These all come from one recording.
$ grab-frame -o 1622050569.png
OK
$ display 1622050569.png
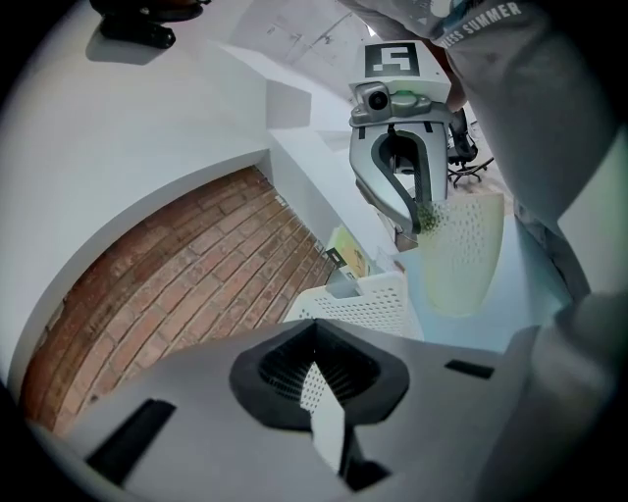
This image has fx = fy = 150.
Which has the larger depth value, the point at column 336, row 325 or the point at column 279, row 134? The point at column 279, row 134
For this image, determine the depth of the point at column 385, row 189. Around 107 millimetres
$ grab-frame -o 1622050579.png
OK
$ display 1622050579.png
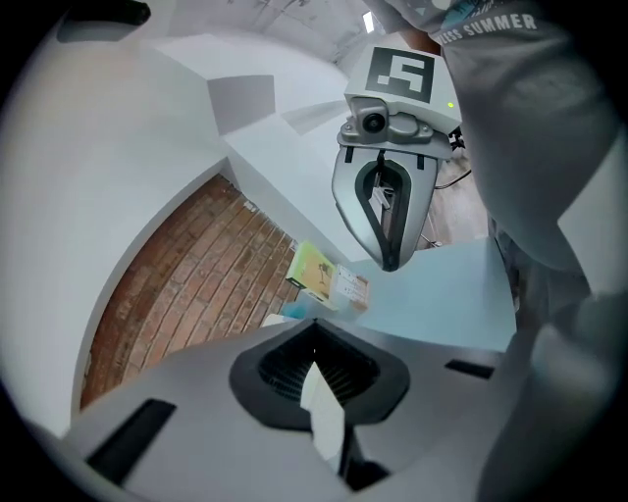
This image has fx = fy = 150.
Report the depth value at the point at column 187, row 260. Around 451 millimetres
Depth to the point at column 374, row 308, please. Around 432 millimetres
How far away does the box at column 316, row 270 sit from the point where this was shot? Around 495 millimetres
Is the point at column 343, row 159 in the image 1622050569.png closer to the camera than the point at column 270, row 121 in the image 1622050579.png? No
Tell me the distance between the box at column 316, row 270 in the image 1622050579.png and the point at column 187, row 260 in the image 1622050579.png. Around 476 millimetres
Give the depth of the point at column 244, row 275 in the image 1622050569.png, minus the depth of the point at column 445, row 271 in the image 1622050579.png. 150 millimetres
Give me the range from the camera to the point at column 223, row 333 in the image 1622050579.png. Around 477 millimetres
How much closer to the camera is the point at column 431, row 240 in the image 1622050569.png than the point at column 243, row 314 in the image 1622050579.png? 457 millimetres
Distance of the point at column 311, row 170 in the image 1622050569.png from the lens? Around 612 millimetres
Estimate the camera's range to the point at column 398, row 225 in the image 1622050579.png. Around 113 millimetres
